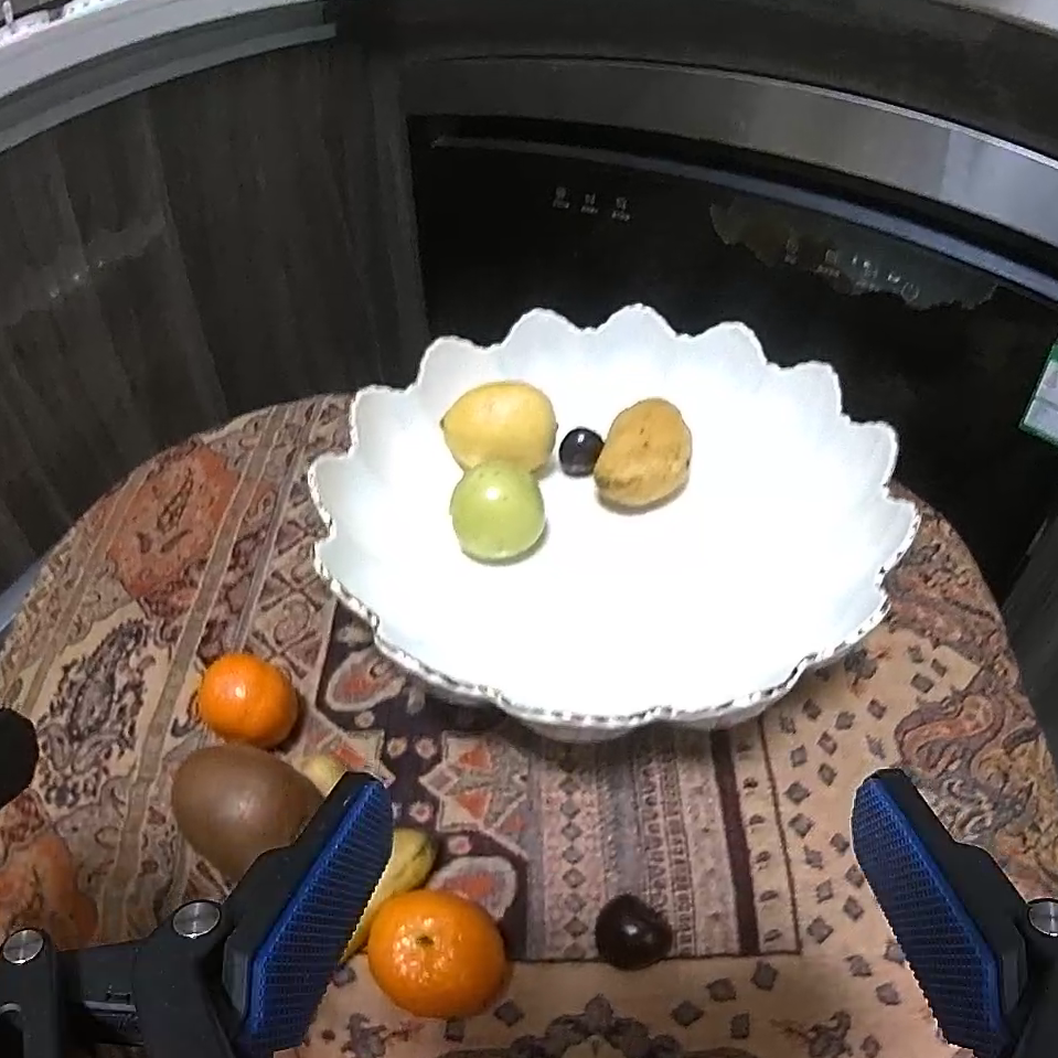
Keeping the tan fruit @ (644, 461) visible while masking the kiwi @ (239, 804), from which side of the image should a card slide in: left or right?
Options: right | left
left
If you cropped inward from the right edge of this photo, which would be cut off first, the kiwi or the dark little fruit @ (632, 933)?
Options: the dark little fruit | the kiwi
the dark little fruit
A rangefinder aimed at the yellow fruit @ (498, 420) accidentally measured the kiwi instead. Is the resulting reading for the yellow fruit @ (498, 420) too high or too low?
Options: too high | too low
too low
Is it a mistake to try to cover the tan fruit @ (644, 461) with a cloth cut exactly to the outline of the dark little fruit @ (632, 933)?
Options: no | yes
yes
